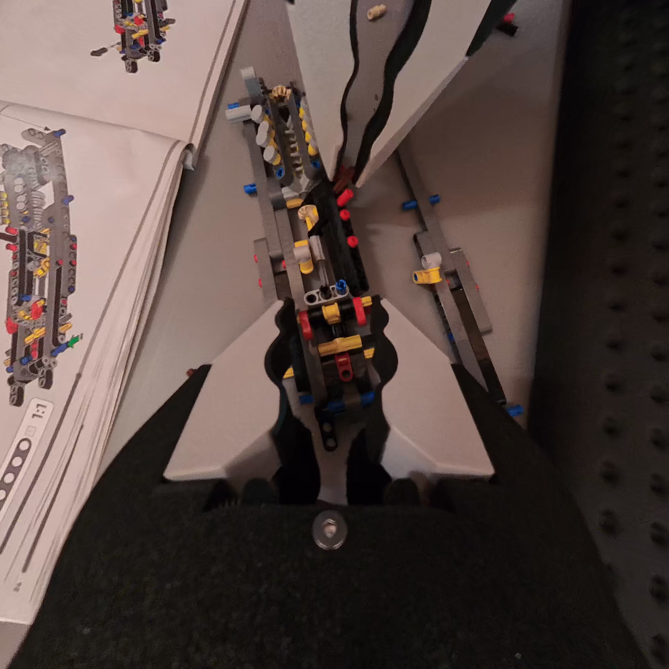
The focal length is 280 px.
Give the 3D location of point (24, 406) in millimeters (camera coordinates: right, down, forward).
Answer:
(-165, 39, 150)

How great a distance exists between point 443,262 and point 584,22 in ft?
0.728

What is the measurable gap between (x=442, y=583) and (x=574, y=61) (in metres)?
0.324

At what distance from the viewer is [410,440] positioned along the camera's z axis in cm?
6.9

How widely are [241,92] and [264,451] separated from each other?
244 millimetres

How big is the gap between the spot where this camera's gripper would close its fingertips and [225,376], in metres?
0.077

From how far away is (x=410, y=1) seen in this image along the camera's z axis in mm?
210

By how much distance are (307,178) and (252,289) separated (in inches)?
2.79

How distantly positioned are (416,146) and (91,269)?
22.0cm

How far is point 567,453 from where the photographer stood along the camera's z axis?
0.454 ft

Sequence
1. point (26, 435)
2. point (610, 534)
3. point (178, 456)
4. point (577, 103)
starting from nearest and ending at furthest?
1. point (178, 456)
2. point (610, 534)
3. point (26, 435)
4. point (577, 103)

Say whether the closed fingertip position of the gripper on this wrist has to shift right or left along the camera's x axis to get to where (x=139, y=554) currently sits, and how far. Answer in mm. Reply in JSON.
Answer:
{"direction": "left", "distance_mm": 34}

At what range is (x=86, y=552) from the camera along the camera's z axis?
0.164 feet

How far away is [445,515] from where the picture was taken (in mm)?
52

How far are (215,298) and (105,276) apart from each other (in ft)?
0.202

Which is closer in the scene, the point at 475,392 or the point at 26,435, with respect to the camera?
the point at 475,392

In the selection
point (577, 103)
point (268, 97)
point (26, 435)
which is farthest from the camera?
point (577, 103)

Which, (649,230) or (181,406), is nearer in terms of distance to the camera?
(181,406)

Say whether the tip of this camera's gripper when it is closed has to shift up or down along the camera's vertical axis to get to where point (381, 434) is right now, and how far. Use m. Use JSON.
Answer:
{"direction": "down", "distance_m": 0.040}

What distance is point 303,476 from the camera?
0.487 feet

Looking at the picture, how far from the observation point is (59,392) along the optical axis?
5.94 inches

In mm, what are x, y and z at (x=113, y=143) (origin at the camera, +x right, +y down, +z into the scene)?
(-134, -116, 170)

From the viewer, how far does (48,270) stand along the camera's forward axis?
0.530 ft

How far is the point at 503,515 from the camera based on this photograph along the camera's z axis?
5.5 centimetres

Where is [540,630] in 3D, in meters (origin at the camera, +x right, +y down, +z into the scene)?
(0.029, 0.042, 0.039)

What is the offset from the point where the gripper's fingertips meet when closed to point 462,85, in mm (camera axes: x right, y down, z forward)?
(94, -168, 54)

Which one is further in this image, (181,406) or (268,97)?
(268,97)
